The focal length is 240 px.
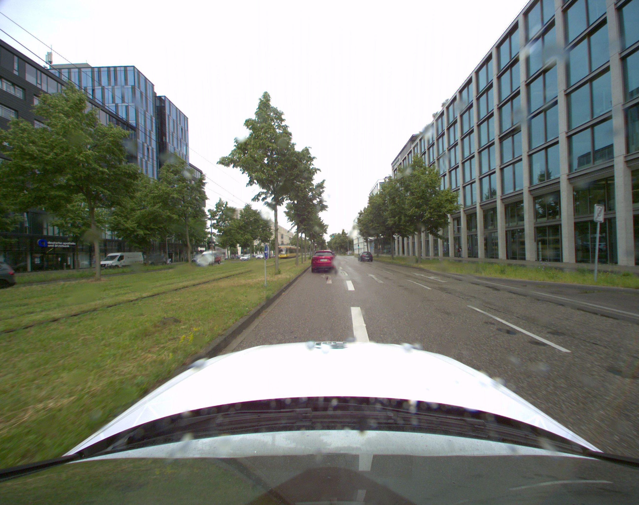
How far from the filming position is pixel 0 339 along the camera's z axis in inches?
169

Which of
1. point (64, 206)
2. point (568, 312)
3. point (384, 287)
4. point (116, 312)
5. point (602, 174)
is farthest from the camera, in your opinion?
point (602, 174)

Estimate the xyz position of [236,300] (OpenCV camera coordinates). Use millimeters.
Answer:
(-2540, 1399, 6912)

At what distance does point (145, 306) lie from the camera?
6.95 metres

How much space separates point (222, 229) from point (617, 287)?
34.3m

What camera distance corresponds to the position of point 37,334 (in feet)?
15.3

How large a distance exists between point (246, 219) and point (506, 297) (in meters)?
41.6

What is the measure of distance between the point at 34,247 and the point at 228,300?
4385cm

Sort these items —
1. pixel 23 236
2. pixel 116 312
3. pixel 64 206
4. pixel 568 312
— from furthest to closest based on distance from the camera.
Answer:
pixel 23 236
pixel 64 206
pixel 116 312
pixel 568 312

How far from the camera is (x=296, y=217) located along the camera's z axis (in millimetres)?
24050

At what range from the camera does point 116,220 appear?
96.7 ft

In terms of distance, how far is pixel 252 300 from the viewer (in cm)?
671

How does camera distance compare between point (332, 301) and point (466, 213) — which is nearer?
point (332, 301)

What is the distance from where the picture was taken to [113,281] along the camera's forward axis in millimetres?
15488

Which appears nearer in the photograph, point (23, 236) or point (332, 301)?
point (332, 301)

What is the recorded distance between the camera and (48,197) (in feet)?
41.1

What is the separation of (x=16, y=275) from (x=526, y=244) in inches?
1508

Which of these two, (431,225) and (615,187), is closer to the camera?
(615,187)

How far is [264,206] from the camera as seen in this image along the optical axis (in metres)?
14.2

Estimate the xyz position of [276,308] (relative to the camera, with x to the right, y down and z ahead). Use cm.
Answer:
(-134, 158, 670)

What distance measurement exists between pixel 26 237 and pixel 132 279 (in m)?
29.4

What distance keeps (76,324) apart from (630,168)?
2912cm

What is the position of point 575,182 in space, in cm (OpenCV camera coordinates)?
(2101, -566, 2001)
